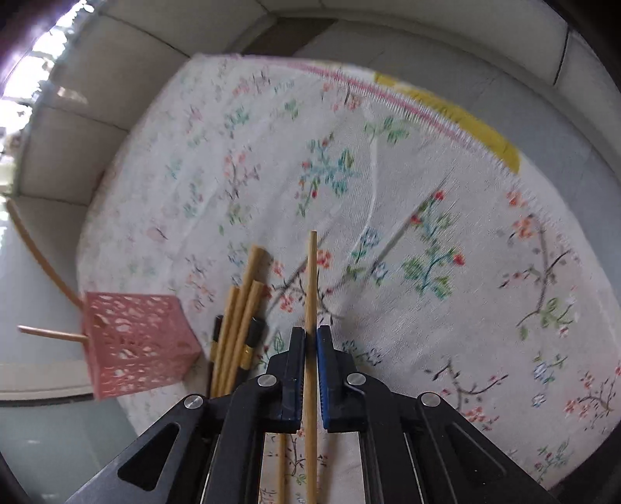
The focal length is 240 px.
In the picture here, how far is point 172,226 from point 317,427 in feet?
0.749

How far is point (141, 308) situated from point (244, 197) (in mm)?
129

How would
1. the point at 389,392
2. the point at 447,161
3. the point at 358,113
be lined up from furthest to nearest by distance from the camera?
the point at 358,113 > the point at 447,161 > the point at 389,392

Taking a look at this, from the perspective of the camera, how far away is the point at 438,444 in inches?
1.84

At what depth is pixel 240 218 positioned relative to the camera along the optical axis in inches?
6.67

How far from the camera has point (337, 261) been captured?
0.131 m

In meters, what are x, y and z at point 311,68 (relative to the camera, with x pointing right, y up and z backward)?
(-0.001, 0.169, -0.145)

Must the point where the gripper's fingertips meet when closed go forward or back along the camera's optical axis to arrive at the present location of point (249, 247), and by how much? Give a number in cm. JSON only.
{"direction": "forward", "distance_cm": 3.4}

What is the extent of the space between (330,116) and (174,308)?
0.677 feet

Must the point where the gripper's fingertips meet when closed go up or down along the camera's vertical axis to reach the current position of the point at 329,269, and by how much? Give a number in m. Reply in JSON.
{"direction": "up", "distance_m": 0.038}

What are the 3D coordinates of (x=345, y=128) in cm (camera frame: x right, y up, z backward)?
(2.1, 9.1, -13.1)

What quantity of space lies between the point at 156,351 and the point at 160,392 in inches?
5.37

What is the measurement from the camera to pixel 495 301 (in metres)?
0.089

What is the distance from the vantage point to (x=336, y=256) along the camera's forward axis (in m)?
0.131

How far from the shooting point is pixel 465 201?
9.8 cm

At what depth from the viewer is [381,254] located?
120mm

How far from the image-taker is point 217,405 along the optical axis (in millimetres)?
69

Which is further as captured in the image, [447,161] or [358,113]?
[358,113]

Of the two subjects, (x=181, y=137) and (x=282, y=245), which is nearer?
(x=282, y=245)

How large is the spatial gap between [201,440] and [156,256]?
24.2cm

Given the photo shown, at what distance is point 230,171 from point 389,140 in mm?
129

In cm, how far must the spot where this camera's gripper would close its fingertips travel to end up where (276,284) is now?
4.3

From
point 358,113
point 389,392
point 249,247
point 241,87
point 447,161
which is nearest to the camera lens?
point 389,392

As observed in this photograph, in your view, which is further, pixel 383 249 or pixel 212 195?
pixel 212 195

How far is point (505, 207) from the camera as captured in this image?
86 mm

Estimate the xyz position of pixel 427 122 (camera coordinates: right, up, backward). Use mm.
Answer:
(65, 85, -104)

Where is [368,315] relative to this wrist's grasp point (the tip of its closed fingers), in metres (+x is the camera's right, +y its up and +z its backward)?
(0.028, 0.014, 0.008)
